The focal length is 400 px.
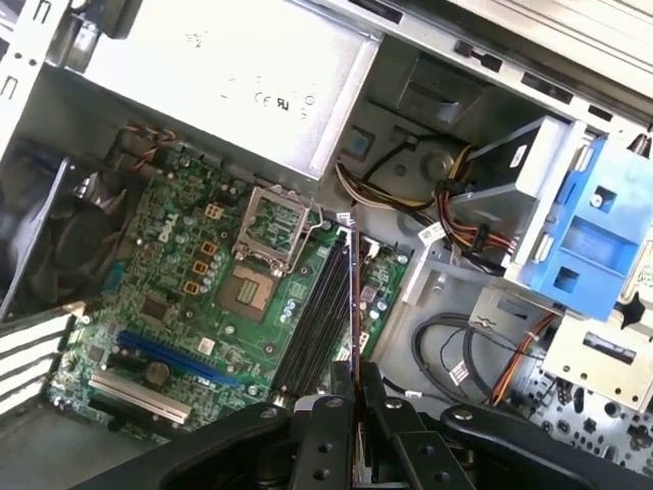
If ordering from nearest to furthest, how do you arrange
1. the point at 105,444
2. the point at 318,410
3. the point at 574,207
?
the point at 318,410 → the point at 574,207 → the point at 105,444

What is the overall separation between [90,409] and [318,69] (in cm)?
33.8

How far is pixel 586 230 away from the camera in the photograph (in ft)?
0.658

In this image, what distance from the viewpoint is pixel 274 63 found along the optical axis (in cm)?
20.0

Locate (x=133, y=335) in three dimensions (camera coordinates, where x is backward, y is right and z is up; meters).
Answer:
(-0.341, -0.165, -0.073)

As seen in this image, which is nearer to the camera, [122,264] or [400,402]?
[400,402]

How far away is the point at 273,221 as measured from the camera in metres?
0.344

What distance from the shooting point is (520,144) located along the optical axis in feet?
0.716

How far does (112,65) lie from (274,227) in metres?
0.175

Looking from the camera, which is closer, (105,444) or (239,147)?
(239,147)

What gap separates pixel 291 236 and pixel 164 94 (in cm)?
15.6

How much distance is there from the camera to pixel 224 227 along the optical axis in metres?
0.343

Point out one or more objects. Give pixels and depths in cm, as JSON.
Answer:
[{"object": "processor socket", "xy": [253, 289], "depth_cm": 34.6}, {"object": "motherboard", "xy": [195, 307], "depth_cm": 34.6}]

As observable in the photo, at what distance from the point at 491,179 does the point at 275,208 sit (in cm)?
17.5

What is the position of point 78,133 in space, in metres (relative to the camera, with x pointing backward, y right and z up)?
(-0.235, -0.147, 0.069)

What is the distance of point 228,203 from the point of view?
342 mm

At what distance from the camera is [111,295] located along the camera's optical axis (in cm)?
34.4

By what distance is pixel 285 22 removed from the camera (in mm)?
199
